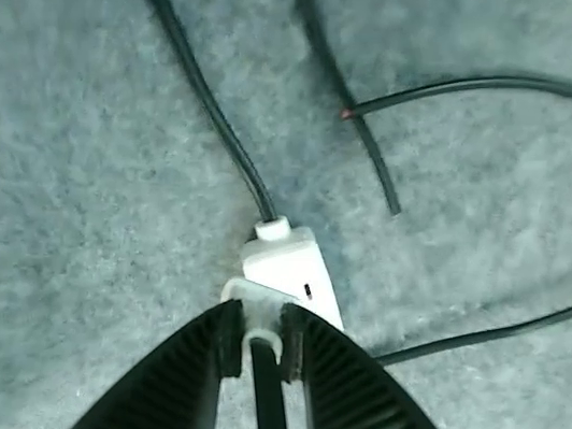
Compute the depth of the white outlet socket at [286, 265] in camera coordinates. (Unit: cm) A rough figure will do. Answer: 17
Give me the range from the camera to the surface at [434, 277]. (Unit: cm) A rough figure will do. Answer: 20
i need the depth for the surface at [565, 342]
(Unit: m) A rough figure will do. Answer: 0.21
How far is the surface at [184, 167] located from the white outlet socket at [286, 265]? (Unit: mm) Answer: 50
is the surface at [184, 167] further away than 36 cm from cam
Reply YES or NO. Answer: NO
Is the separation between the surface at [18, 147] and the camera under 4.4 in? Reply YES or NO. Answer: NO
